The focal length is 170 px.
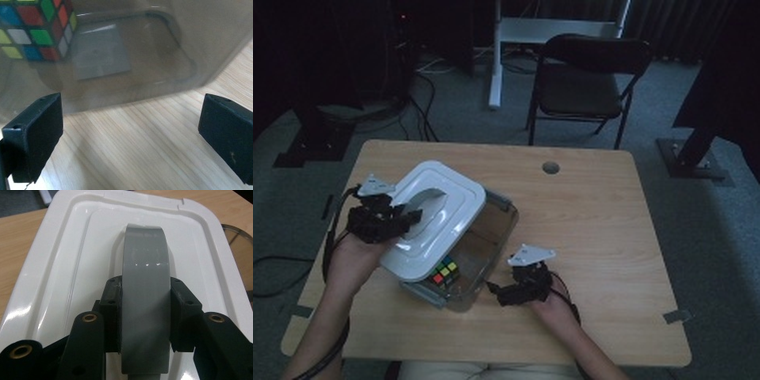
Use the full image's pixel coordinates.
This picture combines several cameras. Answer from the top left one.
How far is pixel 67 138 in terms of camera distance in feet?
0.389

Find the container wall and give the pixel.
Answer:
(152,44)

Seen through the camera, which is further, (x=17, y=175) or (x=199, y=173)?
(x=199, y=173)

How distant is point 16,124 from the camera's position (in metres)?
0.059

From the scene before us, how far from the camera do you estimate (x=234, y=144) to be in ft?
0.244

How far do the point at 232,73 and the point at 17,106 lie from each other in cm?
17.0

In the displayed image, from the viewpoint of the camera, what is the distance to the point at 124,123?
127mm

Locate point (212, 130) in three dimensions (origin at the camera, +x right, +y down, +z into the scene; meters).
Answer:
(0.042, 0.017, 0.087)

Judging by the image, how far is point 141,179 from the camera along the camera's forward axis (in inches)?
4.17

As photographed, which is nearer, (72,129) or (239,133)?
(239,133)

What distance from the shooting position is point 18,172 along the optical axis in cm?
6.0

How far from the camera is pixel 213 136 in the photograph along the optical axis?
8.6cm

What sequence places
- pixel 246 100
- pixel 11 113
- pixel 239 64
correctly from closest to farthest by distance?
pixel 11 113 → pixel 246 100 → pixel 239 64

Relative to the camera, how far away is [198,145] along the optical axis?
0.391 feet

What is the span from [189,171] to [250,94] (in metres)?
0.084

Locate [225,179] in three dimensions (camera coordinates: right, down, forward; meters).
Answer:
(0.060, 0.052, 0.108)

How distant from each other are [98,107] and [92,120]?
0.040 feet

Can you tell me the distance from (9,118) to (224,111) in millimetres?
125
